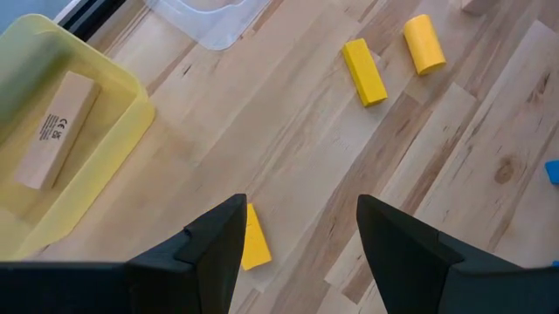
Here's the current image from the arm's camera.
Tell me the sideways distance I'd have to cover to line up with the translucent yellow tub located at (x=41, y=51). (Unit: centimetres) Leave out the unit. Use signs: + is right.
=> -24.5
Work out whether, in its camera frame, the gripper shifts up or down to point straight at the translucent yellow tub.
=> up
How far is the small yellow block located at (x=257, y=256) displaced sideways from the gripper fingers (centimetres)? Leave out the unit. Count right as positive.
=> -3.5
Along the approach direction, how far must the gripper still advance to reach the small yellow block located at (x=257, y=256) (centimetres)? Leave out the unit.
=> 13.5
How far is it, along the gripper's heading, from the fingertips to the translucent yellow tub (centimetres)? Leave out the unit.
=> 19.5
